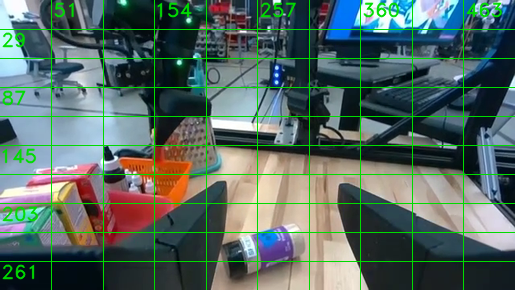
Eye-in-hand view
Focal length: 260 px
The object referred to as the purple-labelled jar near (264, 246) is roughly 10.9 centimeters long.
